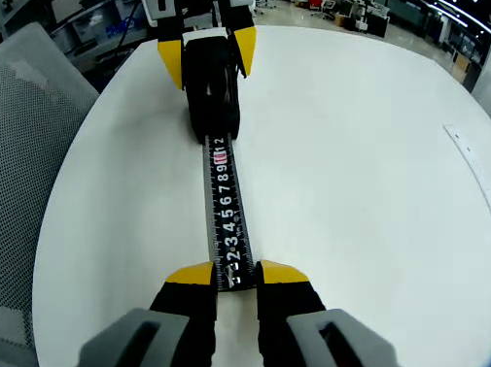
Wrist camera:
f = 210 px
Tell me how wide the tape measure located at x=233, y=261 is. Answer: approximately 2.4 cm
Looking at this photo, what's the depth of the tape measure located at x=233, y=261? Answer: approximately 11.5 cm
